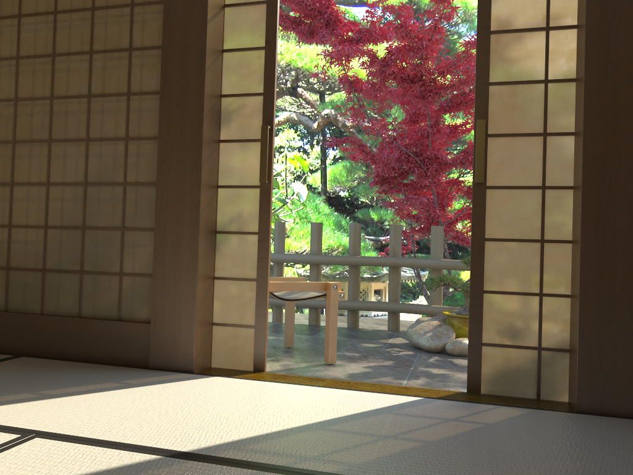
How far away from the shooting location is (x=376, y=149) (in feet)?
29.2

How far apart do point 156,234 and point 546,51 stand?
6.96 ft

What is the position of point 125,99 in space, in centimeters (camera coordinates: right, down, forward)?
(-106, -77, 305)

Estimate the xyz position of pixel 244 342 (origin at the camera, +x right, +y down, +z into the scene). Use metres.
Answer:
(-0.39, 0.56, 2.94)

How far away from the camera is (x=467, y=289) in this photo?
4.33m

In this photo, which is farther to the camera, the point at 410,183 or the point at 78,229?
the point at 410,183

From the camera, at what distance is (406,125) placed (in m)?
6.28

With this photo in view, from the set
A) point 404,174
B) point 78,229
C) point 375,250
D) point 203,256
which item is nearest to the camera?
point 203,256

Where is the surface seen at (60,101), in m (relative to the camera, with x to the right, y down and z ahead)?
(-1.48, -0.78, 3.16)

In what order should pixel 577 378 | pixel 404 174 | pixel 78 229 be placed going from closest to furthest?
pixel 577 378
pixel 78 229
pixel 404 174

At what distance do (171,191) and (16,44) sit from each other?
1431 mm

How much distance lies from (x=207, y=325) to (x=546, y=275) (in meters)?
1.72

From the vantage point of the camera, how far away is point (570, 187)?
2529mm

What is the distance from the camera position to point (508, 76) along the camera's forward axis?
2.62m

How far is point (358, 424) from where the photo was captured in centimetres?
204

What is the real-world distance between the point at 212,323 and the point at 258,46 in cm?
152

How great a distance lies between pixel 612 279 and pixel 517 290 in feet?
1.36

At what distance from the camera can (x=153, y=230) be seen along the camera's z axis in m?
2.97

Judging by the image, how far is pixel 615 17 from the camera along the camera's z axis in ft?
7.61

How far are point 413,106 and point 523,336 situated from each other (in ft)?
12.7

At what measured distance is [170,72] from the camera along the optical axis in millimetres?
2875

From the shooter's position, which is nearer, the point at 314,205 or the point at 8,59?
the point at 8,59

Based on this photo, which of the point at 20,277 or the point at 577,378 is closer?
the point at 577,378
